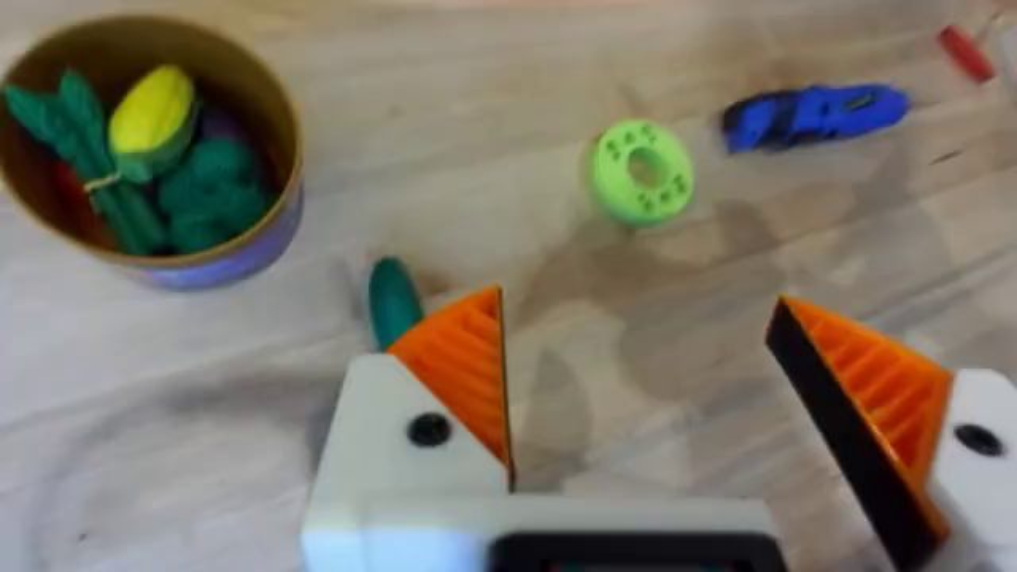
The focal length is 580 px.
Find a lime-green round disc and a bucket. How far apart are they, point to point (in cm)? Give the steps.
Lime-green round disc: at (638, 145), depth ~ 47.5 cm
Bucket: at (112, 48), depth ~ 31.0 cm
Gap across the image ~ 32.0 cm
Depth gap = 47.5 - 31.0 = 16.5 cm
Total distance = sqrt(gap across the image**2 + depth gap**2) = sqrt(32.0**2 + 16.5**2) = 36.0 cm
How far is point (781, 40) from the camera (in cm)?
58.9
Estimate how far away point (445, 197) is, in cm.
43.4
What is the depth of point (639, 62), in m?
0.525
